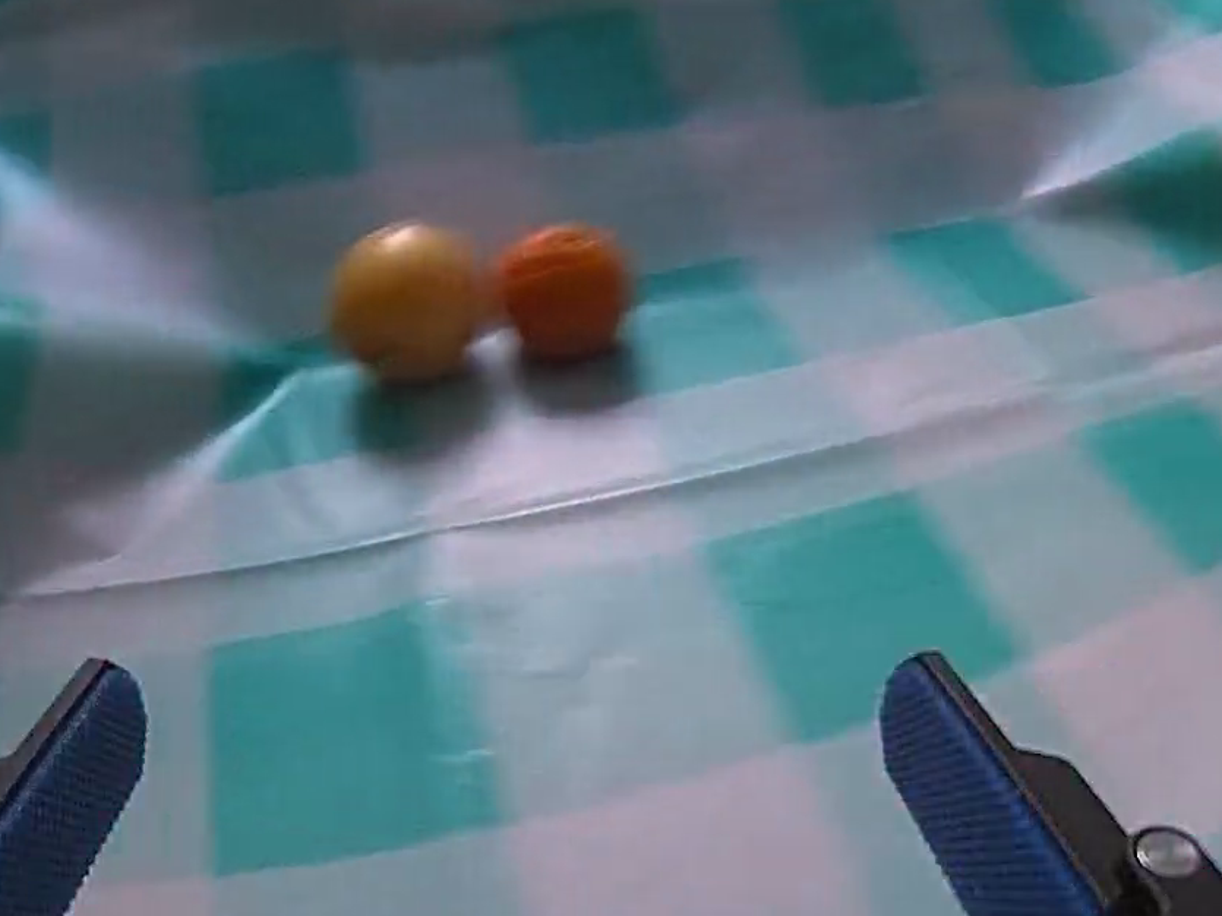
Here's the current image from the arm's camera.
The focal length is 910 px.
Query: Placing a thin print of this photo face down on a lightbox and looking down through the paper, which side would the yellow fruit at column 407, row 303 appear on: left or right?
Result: right
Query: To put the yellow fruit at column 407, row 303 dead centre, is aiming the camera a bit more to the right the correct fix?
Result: no
